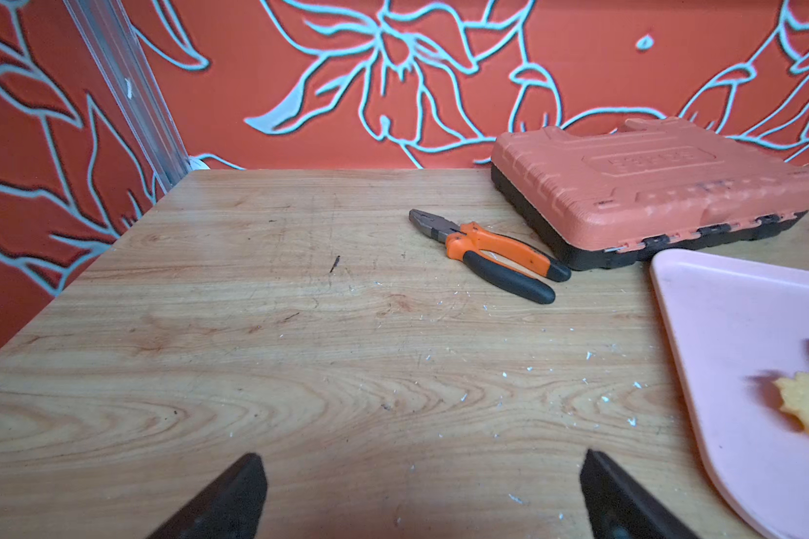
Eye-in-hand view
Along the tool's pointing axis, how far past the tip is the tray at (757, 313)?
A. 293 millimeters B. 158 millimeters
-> B. 158 millimeters
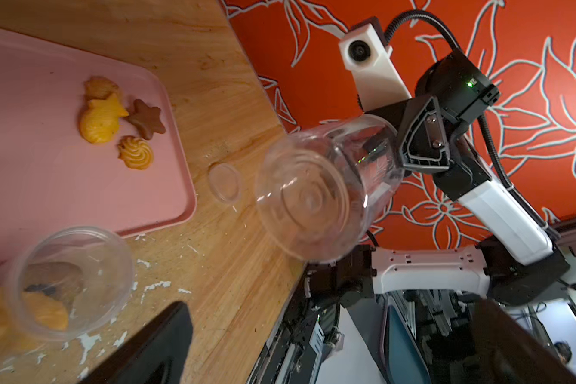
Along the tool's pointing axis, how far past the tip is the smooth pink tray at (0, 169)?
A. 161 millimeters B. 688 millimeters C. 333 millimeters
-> A. 161 millimeters
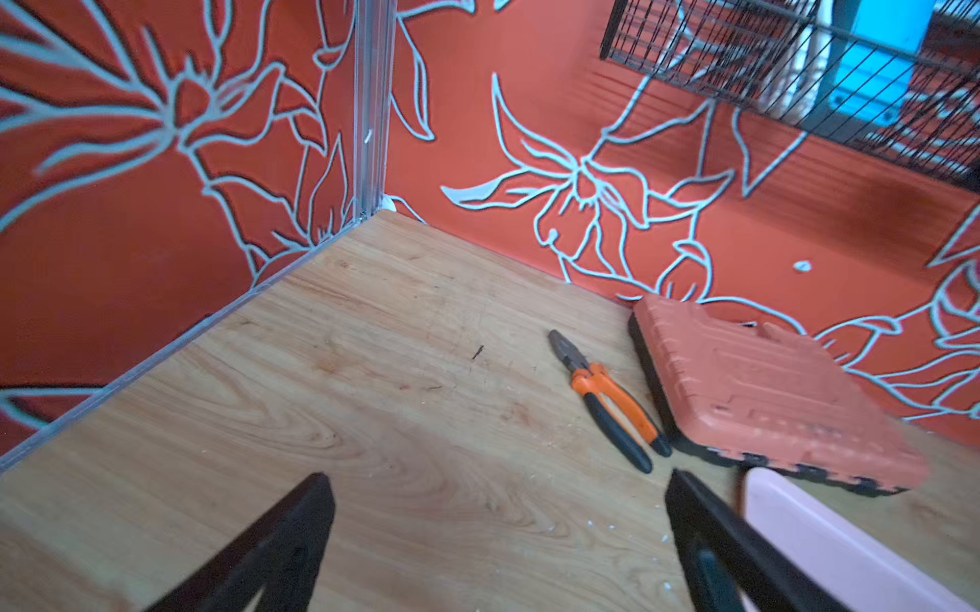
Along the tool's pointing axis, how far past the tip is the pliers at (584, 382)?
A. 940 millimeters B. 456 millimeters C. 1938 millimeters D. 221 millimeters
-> D. 221 millimeters
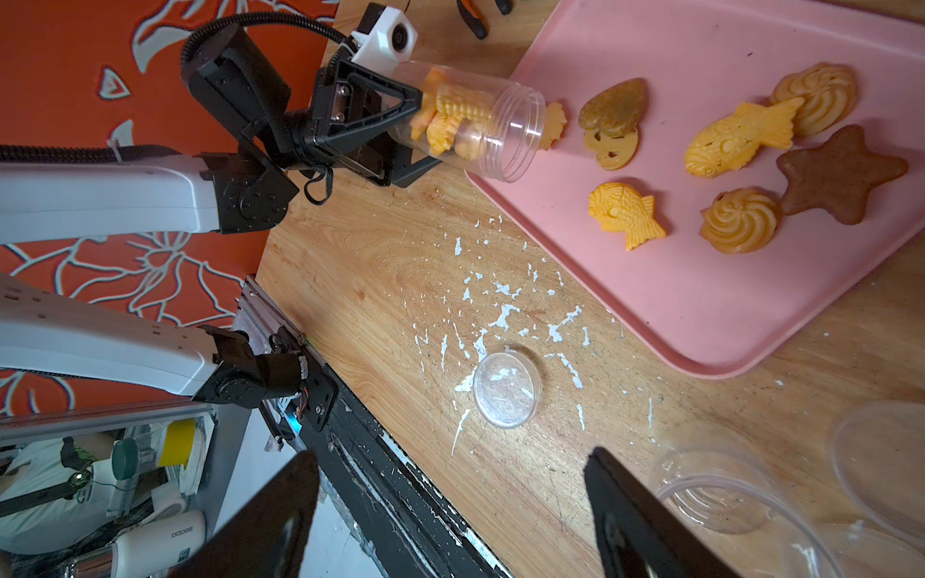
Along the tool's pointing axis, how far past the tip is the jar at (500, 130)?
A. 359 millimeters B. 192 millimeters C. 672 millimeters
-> B. 192 millimeters
